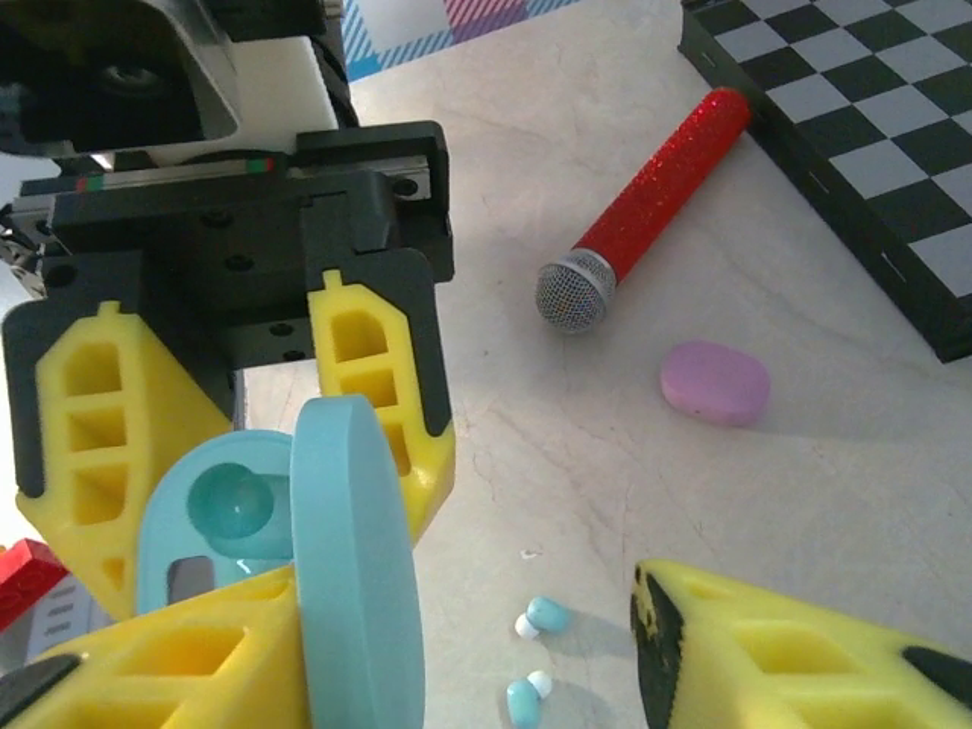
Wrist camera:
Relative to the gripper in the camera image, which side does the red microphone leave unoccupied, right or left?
left
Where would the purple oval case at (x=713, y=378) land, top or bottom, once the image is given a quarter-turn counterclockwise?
top
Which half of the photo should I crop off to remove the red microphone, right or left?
right
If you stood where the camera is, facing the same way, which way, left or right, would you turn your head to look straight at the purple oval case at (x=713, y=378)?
right
